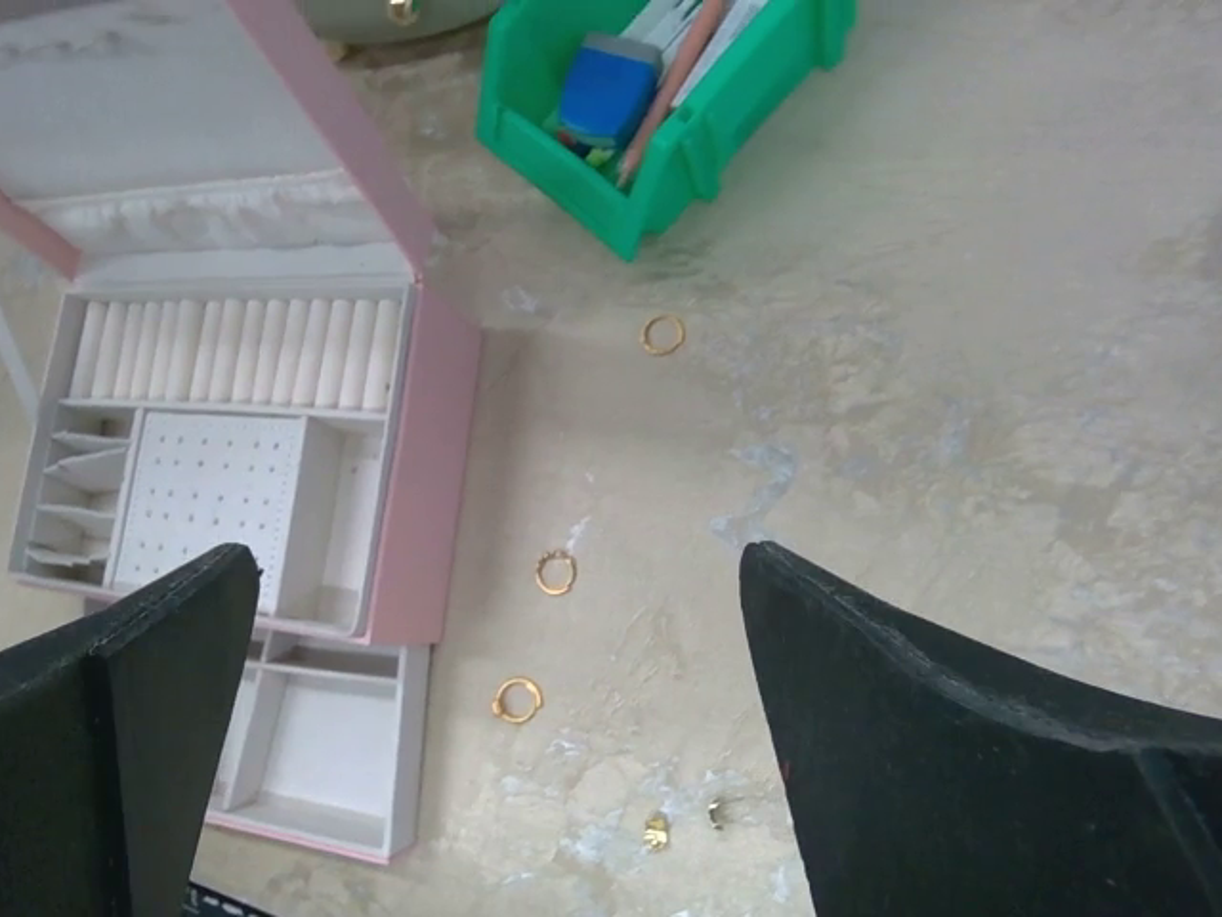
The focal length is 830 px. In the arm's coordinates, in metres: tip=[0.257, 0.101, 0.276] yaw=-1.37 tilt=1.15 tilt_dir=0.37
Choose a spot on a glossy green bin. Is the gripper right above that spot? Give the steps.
Glossy green bin: pixel (789, 42)
Where the gripper would land: (707, 621)
Offset right in the picture: about 0.060 m
Offset up in the picture: about 0.257 m
Picture right, in the arm's axes = (cos(yaw), sin(yaw)) = (cos(-1.37), sin(-1.37)) = (0.199, -0.980)
Picture up, in the arm's axes = (-sin(yaw), cos(yaw)) = (0.980, 0.199)
Move = offset right * picture right + offset up * picture up = 0.060 * (0.199, -0.980) + 0.257 * (0.980, 0.199) = (0.264, -0.008) m
Target = tip + move = (0.257, 0.101) + (0.264, -0.008) = (0.521, 0.093) m
Distance to move = sqrt(0.264^2 + (-0.008)^2) = 0.264 m
Lined up (within 0.02 m)? 0.264 >= 0.02, so no
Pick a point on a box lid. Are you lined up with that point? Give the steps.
Box lid: pixel (153, 123)
Where the gripper would land: (707, 621)
Offset right in the picture: about -0.195 m
Offset up in the picture: about 0.205 m
Picture right, in the arm's axes = (cos(yaw), sin(yaw)) = (cos(-1.37), sin(-1.37)) = (0.199, -0.980)
Picture up, in the arm's axes = (-sin(yaw), cos(yaw)) = (0.980, 0.199)
Move = offset right * picture right + offset up * picture up = -0.195 * (0.199, -0.980) + 0.205 * (0.980, 0.199) = (0.162, 0.232) m
Target = tip + move = (0.257, 0.101) + (0.162, 0.232) = (0.419, 0.333) m
Distance to move = sqrt(0.162^2 + 0.232^2) = 0.283 m
Lined up (within 0.02 m)? 0.283 >= 0.02, so no
